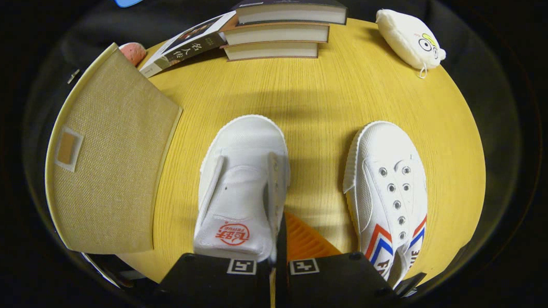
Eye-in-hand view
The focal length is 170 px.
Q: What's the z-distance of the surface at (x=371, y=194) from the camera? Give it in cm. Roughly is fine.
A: 12 centimeters
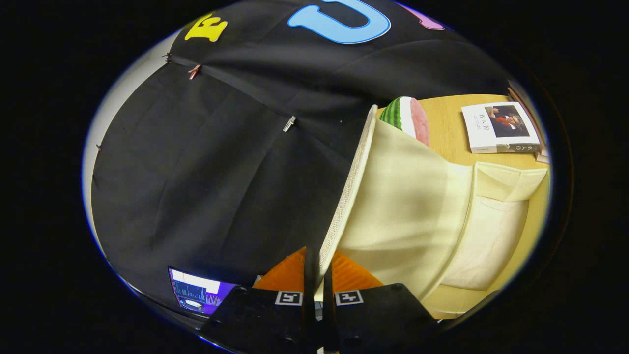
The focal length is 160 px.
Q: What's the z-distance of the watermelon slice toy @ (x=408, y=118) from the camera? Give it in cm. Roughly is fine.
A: 34 centimeters
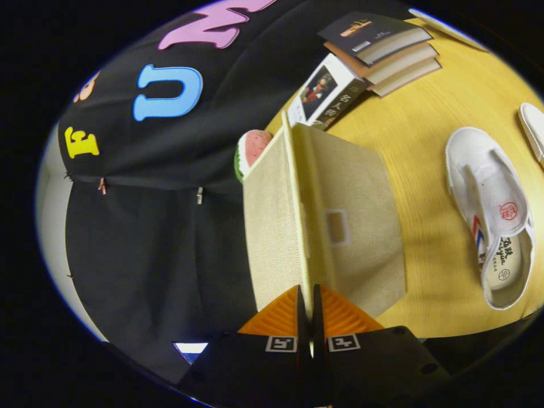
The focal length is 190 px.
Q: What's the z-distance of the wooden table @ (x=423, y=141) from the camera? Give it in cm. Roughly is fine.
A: 20 centimeters
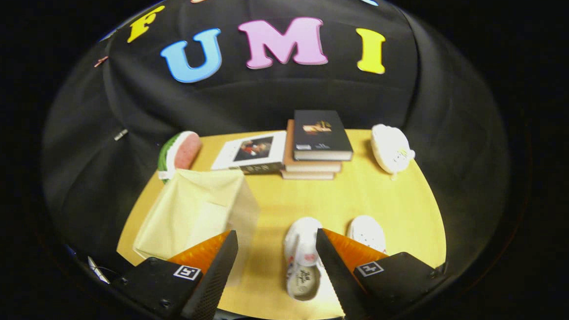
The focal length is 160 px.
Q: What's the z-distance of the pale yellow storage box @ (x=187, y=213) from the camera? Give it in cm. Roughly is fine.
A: 36 centimeters
